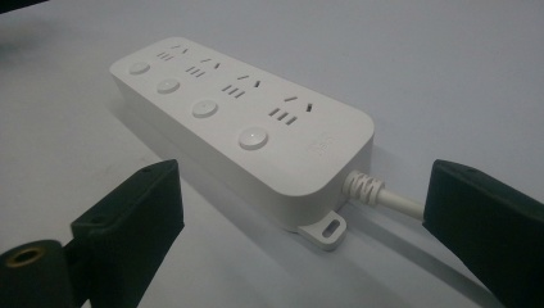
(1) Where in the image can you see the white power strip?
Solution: 238,135
